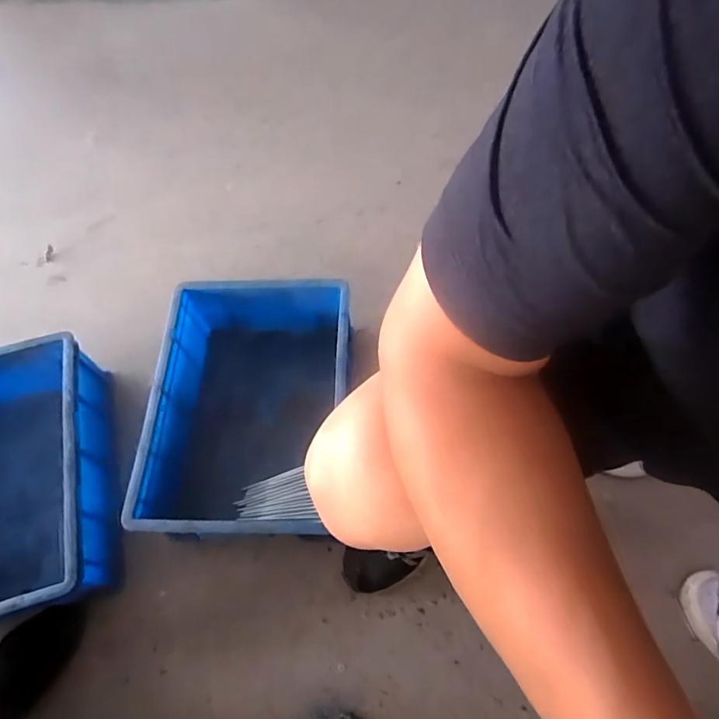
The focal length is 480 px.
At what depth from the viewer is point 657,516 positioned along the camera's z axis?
2.382ft

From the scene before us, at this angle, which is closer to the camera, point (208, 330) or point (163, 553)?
point (163, 553)

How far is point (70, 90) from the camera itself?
1.357 meters

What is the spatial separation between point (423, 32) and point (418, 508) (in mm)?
1427

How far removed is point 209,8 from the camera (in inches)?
59.04

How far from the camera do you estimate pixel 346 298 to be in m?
0.801

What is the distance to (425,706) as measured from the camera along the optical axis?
66.9 cm

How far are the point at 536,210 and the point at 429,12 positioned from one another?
1482mm

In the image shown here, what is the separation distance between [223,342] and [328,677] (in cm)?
55.7

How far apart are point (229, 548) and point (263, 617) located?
12.7cm

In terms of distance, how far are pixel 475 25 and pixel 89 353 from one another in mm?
1318

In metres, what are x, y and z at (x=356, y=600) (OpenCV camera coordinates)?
(-0.005, 0.361, 0.720)

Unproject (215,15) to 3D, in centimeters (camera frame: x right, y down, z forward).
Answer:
(-44.5, -106.2, 148.8)

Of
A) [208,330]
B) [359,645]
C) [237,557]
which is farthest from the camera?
[208,330]

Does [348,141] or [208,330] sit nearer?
[208,330]

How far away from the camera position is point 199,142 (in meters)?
1.196

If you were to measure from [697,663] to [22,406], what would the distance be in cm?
117.0

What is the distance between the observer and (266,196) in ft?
3.694

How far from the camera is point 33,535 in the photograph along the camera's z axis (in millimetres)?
801

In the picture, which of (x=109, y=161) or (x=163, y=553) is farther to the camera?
(x=109, y=161)

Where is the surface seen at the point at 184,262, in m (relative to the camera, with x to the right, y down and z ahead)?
(-0.372, -0.207, 1.023)

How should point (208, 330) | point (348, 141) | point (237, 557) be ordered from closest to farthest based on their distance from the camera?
point (237, 557) < point (208, 330) < point (348, 141)

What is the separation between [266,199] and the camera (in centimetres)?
112.1
